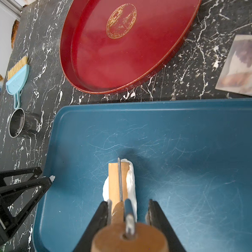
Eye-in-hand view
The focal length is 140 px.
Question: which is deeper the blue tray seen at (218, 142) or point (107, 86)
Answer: Point (107, 86).

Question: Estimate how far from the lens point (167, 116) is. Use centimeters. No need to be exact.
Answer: 20 cm.

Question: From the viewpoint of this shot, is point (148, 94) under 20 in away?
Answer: Yes.

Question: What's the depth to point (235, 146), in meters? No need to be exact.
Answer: 0.16 m.

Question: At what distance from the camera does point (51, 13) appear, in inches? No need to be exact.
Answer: 18 in.

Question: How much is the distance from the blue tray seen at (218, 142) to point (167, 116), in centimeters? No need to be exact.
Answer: 7 cm.

